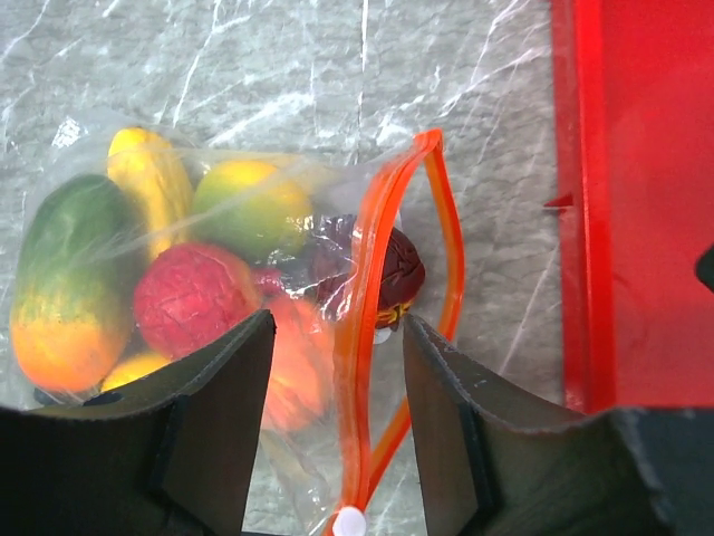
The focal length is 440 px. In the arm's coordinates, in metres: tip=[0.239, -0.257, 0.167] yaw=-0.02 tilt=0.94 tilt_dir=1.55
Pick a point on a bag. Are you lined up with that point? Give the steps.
Bag: at (194, 261)
Where the gripper would land if lowered vertically: (346, 309)
Error right in the picture: about -0.077 m
Error up in the picture: about 0.025 m
Picture right, in the arm's axes = (cos(yaw), sin(yaw)) = (cos(-0.02), sin(-0.02)) = (1.000, -0.020)
Picture up, in the arm's axes = (-sin(yaw), cos(yaw)) = (0.020, 1.000)
Move = error right * picture right + error up * picture up = -0.077 * (1.000, -0.020) + 0.025 * (0.020, 1.000) = (-0.076, 0.027) m
New position = tip + move = (0.239, -0.257) + (-0.076, 0.027) = (0.163, -0.230) m
Distance to move = sqrt((-0.076)^2 + 0.027^2) = 0.081 m
Lined up (within 0.02 m)? 0.081 >= 0.02, so no
